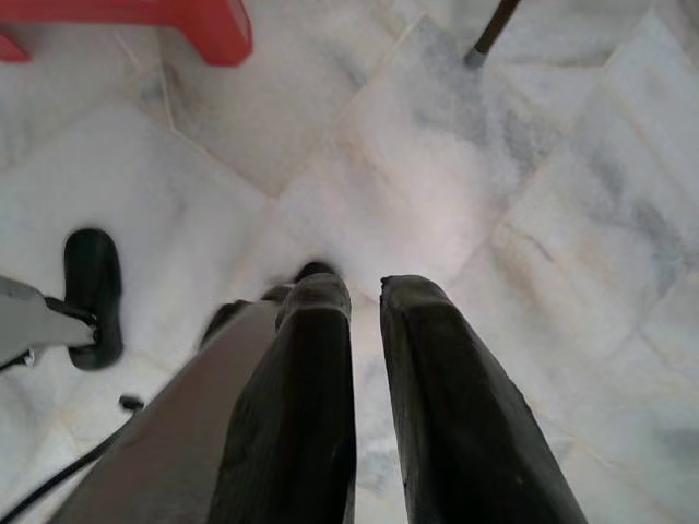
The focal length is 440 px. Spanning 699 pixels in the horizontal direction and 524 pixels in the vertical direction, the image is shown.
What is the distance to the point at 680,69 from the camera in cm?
65.4

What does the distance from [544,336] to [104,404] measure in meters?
0.669

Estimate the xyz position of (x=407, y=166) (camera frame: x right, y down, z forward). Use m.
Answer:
(0.086, -0.129, 0.633)

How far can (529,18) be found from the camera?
2.057 ft

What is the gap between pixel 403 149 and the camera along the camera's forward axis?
0.630 metres

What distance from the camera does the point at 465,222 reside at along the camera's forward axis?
2.125 feet

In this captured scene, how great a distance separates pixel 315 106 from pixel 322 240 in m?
0.189

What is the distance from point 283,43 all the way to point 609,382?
716mm

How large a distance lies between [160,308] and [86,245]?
0.422ft

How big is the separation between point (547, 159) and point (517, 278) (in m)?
0.183

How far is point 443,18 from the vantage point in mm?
616

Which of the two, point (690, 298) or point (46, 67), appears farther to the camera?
point (690, 298)

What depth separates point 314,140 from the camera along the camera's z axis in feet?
2.030

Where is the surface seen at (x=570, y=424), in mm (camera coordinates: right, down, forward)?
(355, 269, 695)

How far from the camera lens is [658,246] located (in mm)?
682

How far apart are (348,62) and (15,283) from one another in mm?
476

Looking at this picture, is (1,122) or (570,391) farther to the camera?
(570,391)

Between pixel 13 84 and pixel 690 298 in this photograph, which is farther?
pixel 690 298

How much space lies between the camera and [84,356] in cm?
58.9

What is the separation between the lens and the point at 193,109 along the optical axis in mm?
603

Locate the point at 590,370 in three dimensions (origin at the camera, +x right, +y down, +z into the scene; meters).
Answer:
(0.383, 0.182, 0.690)
